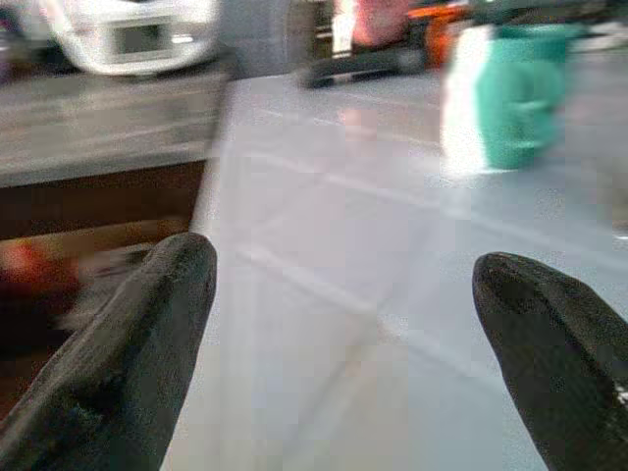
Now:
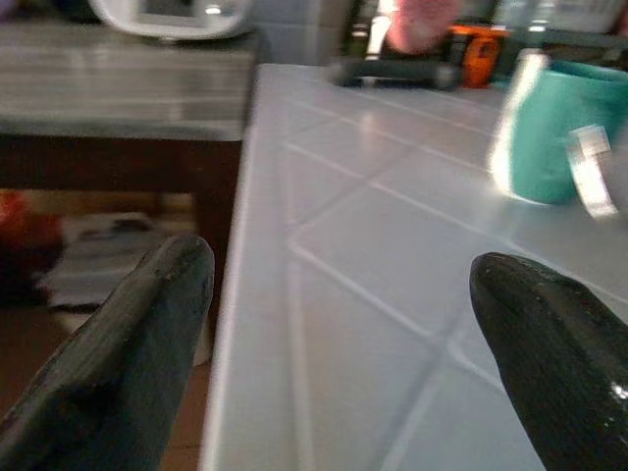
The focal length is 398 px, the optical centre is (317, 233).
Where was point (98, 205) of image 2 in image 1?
[108, 241]
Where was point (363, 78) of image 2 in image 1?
[332, 77]
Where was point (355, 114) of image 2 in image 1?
[323, 112]
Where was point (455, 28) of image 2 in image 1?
[413, 13]
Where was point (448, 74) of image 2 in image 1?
[411, 58]
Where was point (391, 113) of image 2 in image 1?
[358, 106]
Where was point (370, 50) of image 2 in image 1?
[336, 49]
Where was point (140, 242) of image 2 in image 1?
hidden
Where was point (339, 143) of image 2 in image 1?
[306, 144]
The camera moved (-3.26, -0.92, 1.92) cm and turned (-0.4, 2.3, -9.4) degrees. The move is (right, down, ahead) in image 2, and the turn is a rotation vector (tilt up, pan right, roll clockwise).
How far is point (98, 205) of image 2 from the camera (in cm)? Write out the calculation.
Match in image 1: (108, 241)
Lens distortion: small
Corrected for the turn = (108, 241) rotated by (0.4, -2.3, 9.4) degrees = (89, 202)
Parallax in x = 89 - 98 = -9 px, too small to triangulate
Depth ~ 94.7 cm
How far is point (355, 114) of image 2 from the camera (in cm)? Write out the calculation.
Match in image 1: (323, 112)
Lens distortion: small
Corrected for the turn = (323, 112) rotated by (0.4, -2.3, 9.4) degrees = (327, 110)
Parallax in x = 327 - 355 = -28 px
Pixels from centre = 327 - 317 = 10 px
Depth = (focal length * move right - pixels from centre * move ahead) / parallax = (398 * (-3.26) - 10 * 1.92) / (-28) = (-1297.48 - 19.2) / (-28) = -1316.68 / (-28) = 47.0 cm
